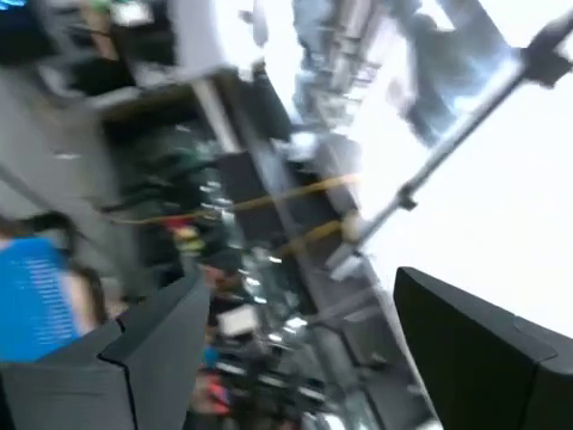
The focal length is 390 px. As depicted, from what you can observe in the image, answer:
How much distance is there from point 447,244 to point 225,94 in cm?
343.8

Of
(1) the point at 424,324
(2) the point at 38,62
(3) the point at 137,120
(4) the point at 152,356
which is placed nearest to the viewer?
(4) the point at 152,356

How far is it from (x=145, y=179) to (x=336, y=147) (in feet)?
8.080

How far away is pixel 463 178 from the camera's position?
2.938 meters

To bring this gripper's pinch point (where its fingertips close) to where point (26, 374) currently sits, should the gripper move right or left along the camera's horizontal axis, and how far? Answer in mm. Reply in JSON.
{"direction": "left", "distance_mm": 29}

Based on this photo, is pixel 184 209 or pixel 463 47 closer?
pixel 463 47

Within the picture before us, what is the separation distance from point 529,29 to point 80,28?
11.010ft

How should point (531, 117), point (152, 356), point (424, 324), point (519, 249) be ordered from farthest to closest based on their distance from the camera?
1. point (519, 249)
2. point (531, 117)
3. point (424, 324)
4. point (152, 356)

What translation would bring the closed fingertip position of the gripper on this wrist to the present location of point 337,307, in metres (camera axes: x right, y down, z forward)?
(0.623, 1.140, 4.769)

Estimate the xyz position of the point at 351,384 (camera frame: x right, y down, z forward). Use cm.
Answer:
(77.3, 202.6, 464.9)

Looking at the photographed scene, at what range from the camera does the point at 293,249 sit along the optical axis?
4980 millimetres

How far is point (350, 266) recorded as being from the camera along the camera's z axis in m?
4.624

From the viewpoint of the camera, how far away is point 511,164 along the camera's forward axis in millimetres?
2552

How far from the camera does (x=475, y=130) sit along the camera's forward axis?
8.840 feet

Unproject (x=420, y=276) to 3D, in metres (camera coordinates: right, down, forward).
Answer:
(0.034, 0.016, 0.100)

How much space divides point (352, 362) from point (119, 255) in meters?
3.083

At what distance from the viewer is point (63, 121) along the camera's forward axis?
4032 millimetres

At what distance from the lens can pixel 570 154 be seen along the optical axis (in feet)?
7.269

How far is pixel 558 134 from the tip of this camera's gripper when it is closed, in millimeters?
2646

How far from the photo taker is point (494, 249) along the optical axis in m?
2.914

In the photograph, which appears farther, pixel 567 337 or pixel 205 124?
pixel 205 124

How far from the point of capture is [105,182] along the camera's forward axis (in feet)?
16.062

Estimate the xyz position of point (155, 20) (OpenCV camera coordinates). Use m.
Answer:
(-1.268, -1.876, 3.670)

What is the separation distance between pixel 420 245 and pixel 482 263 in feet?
2.160

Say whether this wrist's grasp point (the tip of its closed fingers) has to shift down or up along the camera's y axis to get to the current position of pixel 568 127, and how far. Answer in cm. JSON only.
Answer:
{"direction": "up", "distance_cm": 49.7}

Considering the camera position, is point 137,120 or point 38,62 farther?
point 137,120

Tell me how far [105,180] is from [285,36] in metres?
2.870
